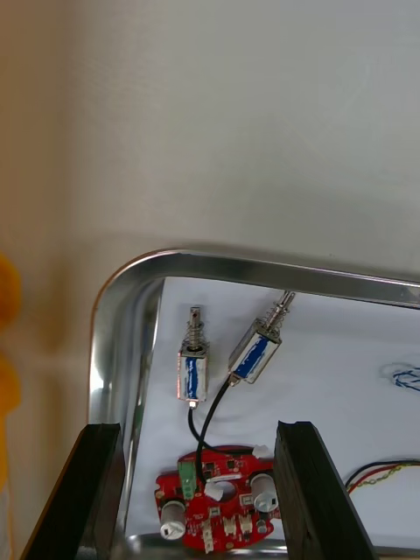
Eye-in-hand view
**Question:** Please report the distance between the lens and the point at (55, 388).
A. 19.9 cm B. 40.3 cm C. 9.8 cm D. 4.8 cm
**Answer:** A. 19.9 cm

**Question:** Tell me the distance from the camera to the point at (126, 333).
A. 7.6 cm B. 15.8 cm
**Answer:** B. 15.8 cm

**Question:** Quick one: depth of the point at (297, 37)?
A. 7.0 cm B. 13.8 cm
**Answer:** B. 13.8 cm

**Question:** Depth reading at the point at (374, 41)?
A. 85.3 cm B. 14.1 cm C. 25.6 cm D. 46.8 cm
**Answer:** B. 14.1 cm

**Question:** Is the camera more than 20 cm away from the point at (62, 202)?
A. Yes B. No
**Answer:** B. No

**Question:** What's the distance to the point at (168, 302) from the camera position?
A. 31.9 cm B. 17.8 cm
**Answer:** B. 17.8 cm

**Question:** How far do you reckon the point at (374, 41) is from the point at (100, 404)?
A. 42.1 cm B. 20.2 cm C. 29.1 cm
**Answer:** B. 20.2 cm

